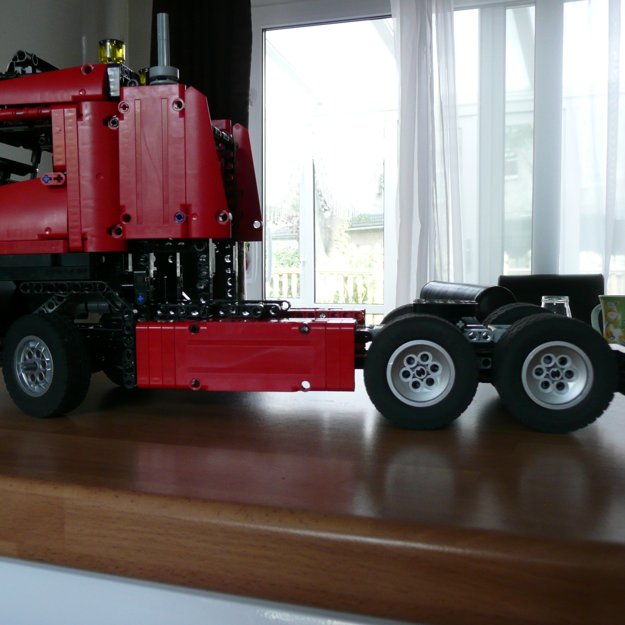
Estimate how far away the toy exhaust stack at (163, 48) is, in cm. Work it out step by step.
Edge pixels: (163, 12), (163, 83)
Real size ≈ 4.3 cm
Apparent size = 83 − 12 = 71 px
Focal length ≈ 910 px
Depth = focal length × real size / apparent size = 910 × 4.3 / 71 = 55.1 cm
